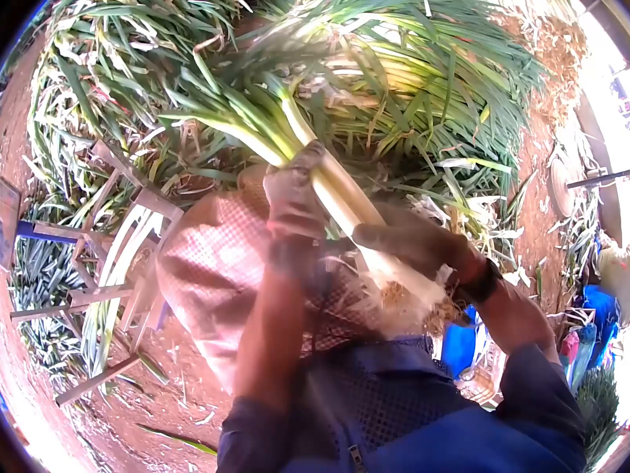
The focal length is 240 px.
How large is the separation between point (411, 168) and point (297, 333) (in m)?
0.80

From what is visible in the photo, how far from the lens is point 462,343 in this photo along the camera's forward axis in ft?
2.10

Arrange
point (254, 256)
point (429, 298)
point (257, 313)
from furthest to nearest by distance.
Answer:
point (254, 256), point (257, 313), point (429, 298)

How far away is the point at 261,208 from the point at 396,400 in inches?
12.10

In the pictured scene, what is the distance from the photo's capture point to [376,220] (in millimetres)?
280

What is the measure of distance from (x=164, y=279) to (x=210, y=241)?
11.9cm

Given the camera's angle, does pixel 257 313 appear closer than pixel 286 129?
Yes

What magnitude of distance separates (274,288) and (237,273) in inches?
4.94

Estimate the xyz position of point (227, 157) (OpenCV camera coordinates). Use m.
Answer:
(-0.328, -0.290, 0.819)

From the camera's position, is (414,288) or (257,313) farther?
(257,313)

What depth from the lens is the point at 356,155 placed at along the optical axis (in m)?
0.85

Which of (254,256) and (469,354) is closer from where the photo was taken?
(254,256)

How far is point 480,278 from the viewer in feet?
0.78

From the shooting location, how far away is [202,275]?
14.64 inches

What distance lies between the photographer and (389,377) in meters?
0.21

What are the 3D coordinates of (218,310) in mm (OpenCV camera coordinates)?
(-161, 122, 364)

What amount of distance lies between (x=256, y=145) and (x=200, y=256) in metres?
0.20

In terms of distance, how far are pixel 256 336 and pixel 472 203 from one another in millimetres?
944

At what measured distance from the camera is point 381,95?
0.64 metres

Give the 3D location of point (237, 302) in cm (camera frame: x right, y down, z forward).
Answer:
(-12.9, 10.7, 37.1)

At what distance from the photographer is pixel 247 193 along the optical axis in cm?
36.0

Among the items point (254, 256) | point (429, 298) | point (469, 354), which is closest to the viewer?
point (429, 298)

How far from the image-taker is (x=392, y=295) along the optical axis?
0.766ft
